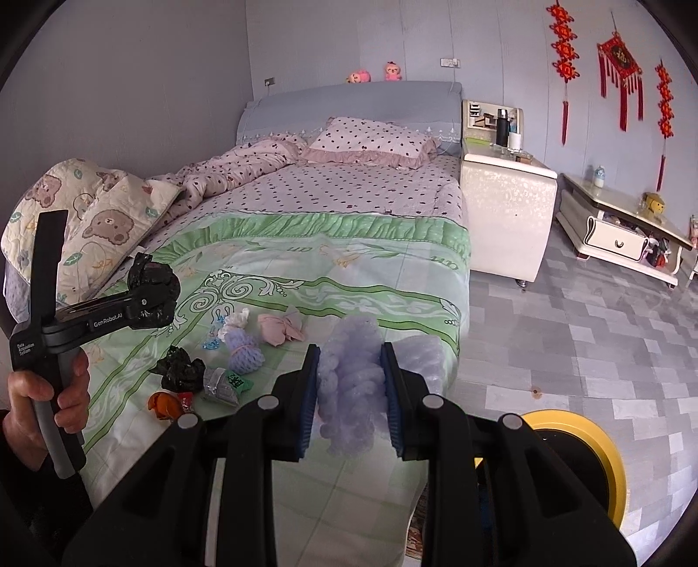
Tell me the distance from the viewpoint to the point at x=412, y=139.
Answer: 1.41 meters from the camera.
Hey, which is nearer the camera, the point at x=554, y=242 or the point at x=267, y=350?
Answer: Going with the point at x=267, y=350.
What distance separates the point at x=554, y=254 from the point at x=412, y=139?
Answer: 1.20 meters or so.
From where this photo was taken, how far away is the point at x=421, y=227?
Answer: Around 0.68 meters.
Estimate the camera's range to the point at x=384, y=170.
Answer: Approximately 1.40 meters.
